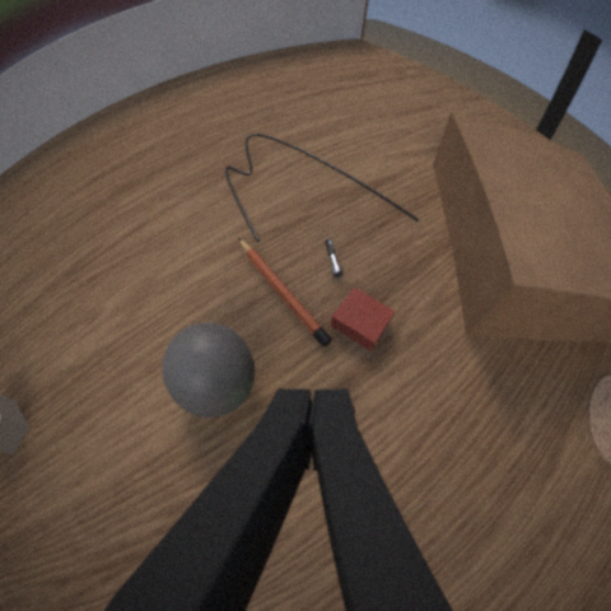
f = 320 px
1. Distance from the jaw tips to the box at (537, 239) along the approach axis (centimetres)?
That'd be 12.0 centimetres.
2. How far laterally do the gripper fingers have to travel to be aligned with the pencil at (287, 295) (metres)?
0.033 metres left to line up with the pencil at (287, 295).
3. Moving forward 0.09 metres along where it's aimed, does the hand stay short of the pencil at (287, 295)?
Yes
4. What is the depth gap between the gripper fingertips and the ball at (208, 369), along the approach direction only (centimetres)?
5.5 centimetres more.
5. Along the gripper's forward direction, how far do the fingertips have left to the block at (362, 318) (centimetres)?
Something like 12.6 centimetres.
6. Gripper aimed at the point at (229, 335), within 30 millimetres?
No
